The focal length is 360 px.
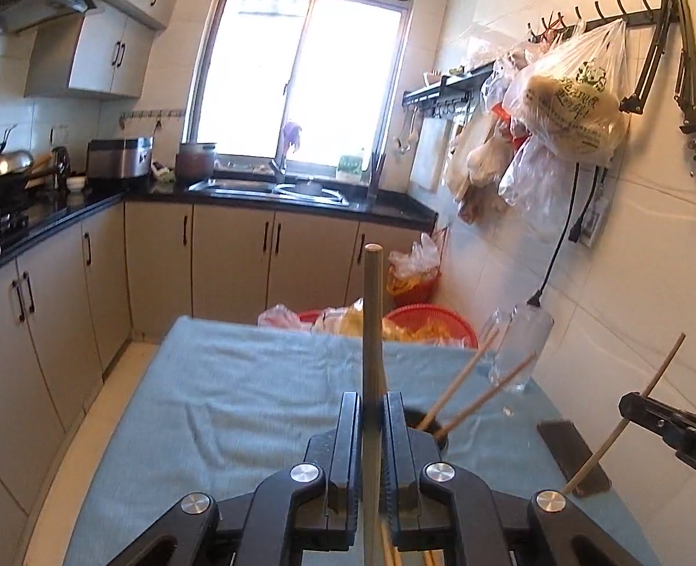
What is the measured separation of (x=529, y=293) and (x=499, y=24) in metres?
1.100

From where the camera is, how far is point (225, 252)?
1.509 metres

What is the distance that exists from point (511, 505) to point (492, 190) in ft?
3.674

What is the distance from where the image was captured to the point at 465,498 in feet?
0.203

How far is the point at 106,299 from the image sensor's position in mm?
1297

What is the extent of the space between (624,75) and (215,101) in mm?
2008

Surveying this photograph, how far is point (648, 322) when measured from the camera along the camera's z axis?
1.540 feet

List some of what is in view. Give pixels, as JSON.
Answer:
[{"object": "wooden chopstick", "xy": [373, 330]}]

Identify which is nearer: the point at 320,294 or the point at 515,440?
the point at 515,440

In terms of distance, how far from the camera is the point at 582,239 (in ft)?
2.172

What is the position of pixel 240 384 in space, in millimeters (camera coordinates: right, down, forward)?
(-159, 146, 490)

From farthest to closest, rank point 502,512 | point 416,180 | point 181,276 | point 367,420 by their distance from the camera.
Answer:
point 416,180 → point 181,276 → point 367,420 → point 502,512

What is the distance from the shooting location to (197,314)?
1613 millimetres

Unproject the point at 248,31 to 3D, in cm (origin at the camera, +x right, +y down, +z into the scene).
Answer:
(-61.7, -150.8, 167.4)

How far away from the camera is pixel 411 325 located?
1.112 metres

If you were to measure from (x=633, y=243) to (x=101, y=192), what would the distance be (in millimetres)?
1876

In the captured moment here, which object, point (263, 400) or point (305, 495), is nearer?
point (305, 495)

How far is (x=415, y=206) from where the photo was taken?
1826 millimetres
